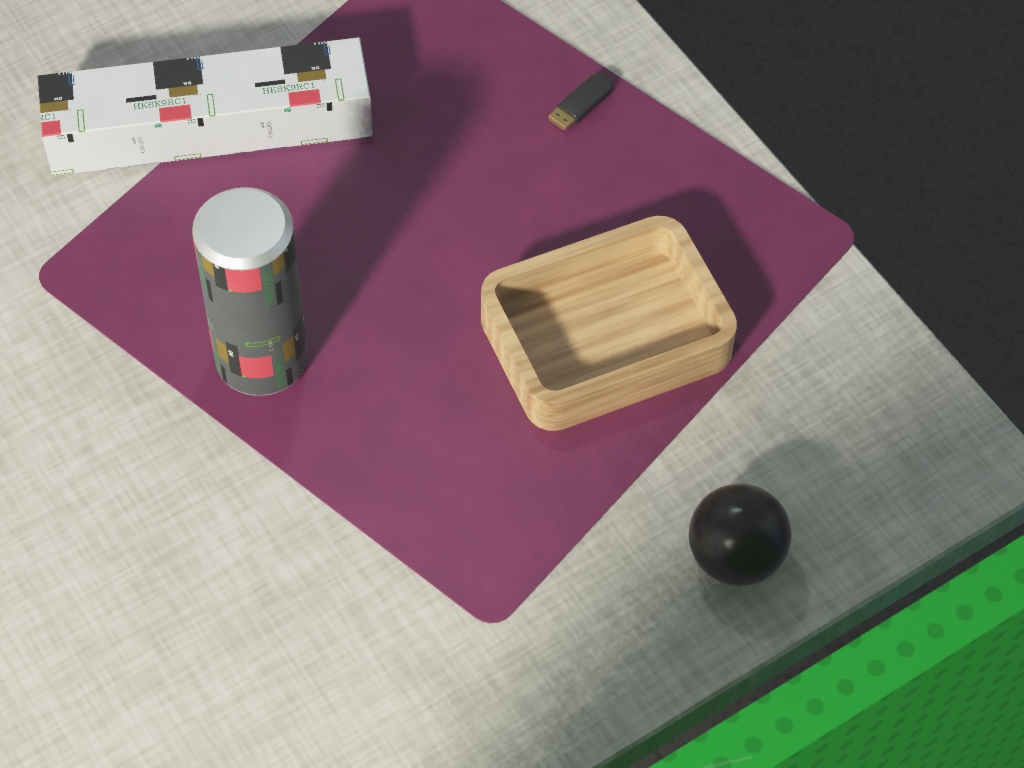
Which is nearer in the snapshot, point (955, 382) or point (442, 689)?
point (442, 689)

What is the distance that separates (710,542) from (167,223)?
39.1cm

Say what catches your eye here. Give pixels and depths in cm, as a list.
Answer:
- can (251,290): 120.6 cm
- plug (582,101): 140.5 cm

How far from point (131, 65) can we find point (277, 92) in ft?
0.299

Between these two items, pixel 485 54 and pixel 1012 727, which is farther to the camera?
pixel 485 54

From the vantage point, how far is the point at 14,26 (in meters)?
1.443

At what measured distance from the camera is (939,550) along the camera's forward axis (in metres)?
1.256

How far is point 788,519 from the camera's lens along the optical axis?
48.10 inches

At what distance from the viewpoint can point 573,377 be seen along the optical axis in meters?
1.306

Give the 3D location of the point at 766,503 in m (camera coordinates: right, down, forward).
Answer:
(0.135, 0.063, 1.211)

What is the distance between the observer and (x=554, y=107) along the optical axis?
4.638ft

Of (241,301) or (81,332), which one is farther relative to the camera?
(81,332)

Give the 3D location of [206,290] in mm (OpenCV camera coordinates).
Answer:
(-164, -50, 1225)

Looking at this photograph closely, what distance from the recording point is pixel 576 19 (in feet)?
4.769

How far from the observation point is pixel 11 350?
4.315ft

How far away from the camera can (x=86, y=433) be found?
1287 millimetres

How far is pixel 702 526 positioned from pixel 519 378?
5.64 inches

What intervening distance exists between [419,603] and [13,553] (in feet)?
0.735
